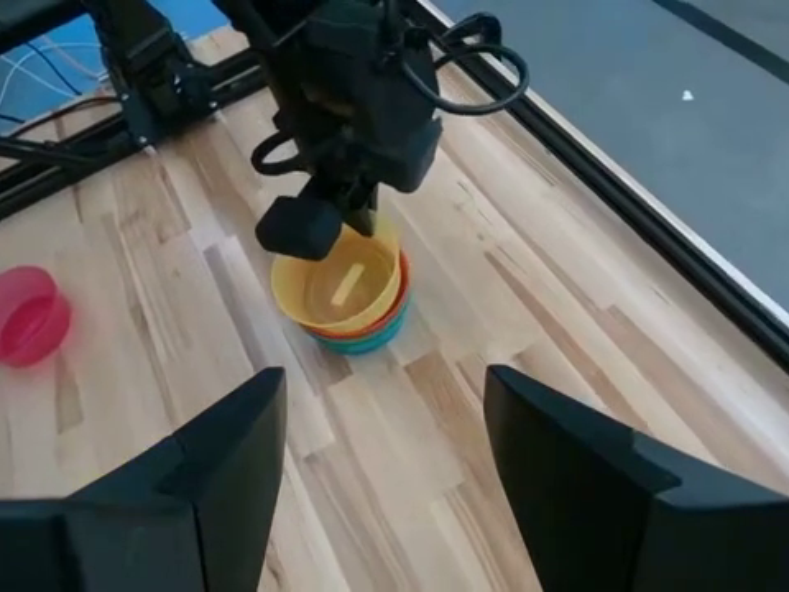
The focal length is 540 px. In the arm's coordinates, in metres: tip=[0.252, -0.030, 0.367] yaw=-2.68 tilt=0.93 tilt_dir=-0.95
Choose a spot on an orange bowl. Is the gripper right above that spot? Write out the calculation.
Orange bowl: pixel (377, 326)
Going straight down, the gripper lands at: (456, 567)
Error right in the image ≈ -0.048 m
Error up in the image ≈ 0.194 m
Image right, in the arm's axes = (cos(yaw), sin(yaw)) = (cos(-2.68), sin(-2.68)) = (-0.895, -0.445)
Image up, in the arm's axes = (-sin(yaw), cos(yaw)) = (0.445, -0.895)
Move = error right × image right + error up × image up = -0.048 × (-0.895, -0.445) + 0.194 × (0.445, -0.895) = (0.129, -0.152) m
Target = tip + move = (0.252, -0.030) + (0.129, -0.152) = (0.381, -0.182) m
Distance to move = √(0.129² + (-0.152)²) = 0.199 m
Lined up (within 0.02 m)? 0.199 ≥ 0.02, so no
